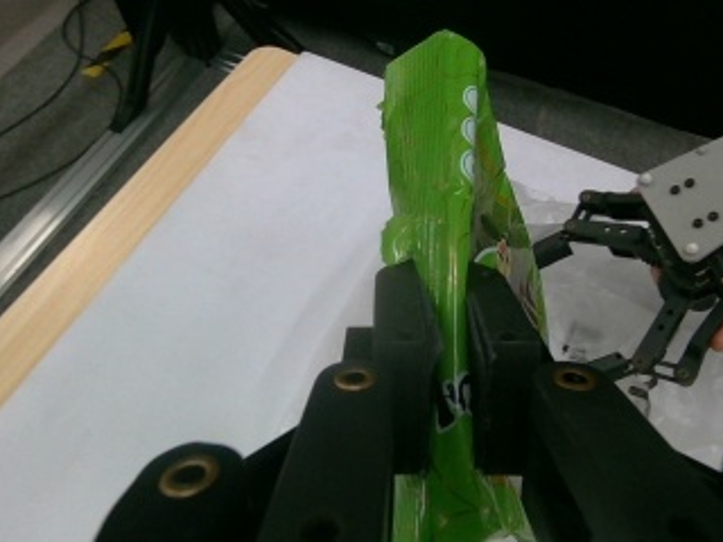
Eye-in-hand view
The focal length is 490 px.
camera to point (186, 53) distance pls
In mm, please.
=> approximately 1434 millimeters
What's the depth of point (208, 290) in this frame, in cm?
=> approximately 38.9 centimeters
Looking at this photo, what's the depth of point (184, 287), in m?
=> approximately 0.389 meters
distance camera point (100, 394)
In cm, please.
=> approximately 35.0 centimeters
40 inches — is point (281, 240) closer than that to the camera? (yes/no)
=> yes
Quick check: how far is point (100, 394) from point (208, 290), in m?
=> approximately 0.102 meters
